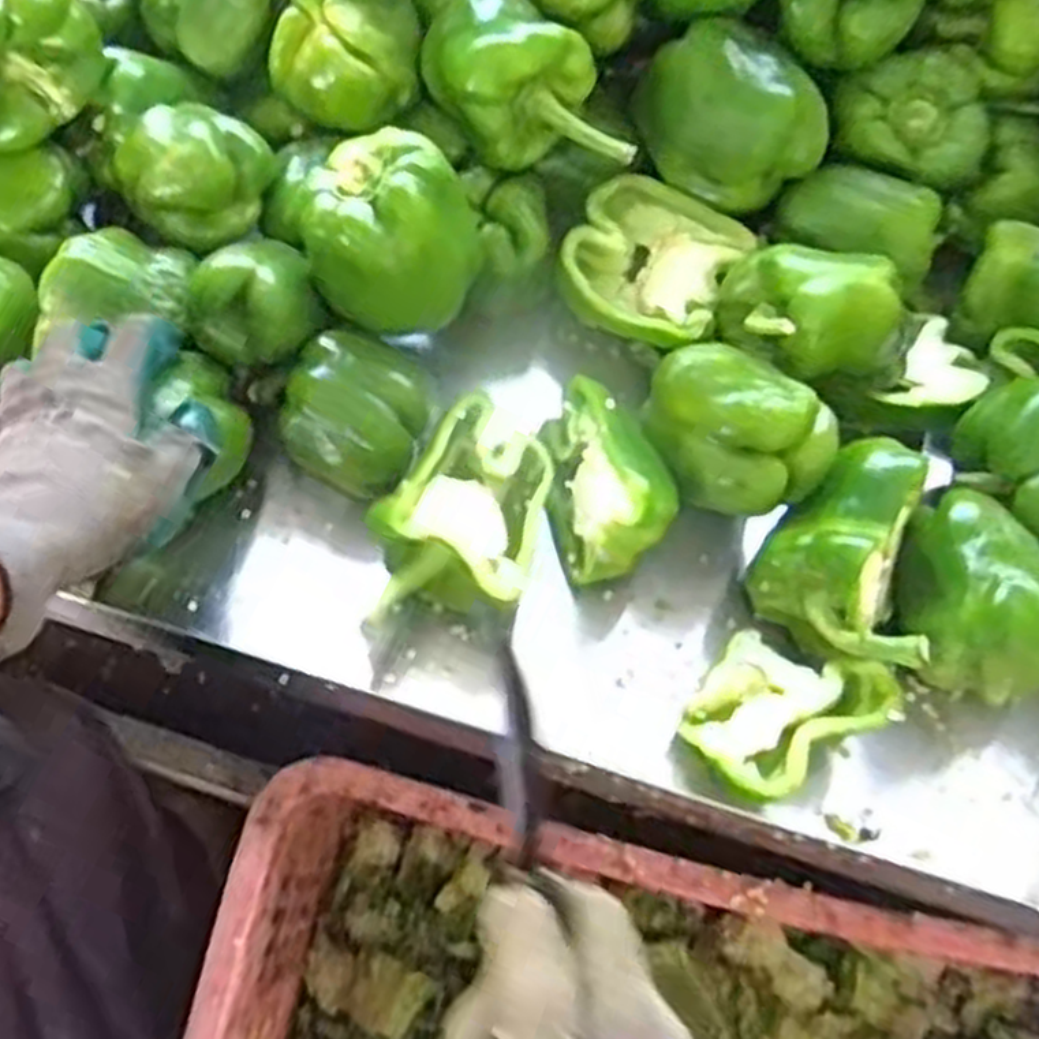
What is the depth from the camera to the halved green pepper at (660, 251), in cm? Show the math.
Opposite edges: (560, 245), (715, 326)
Real span parallel to the image plane ~ 9.5 cm
Span in the image = sqrt((715 - 560)**2 + (326 - 245)**2) = 175 px
Focal length ~ 1080 px
Depth = focal length * real span / span in the image = 1080 * 9.5 / 175 = 58.6 cm
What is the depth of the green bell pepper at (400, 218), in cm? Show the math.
Opposite edges: (390, 126), (390, 337)
Real span parallel to the image plane ~ 10.4 cm
Span in the image = 337 - 126 = 211 px
Depth = focal length * real span / span in the image = 1080 * 10.4 / 211 = 53.2 cm
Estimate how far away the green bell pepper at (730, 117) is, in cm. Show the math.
Opposite edges: (661, 46), (777, 195)
Real span parallel to the image plane ~ 9.8 cm
Span in the image = sqrt((777 - 661)**2 + (195 - 46)**2) = 189 px
Depth = focal length * real span / span in the image = 1080 * 9.8 / 189 = 56.0 cm
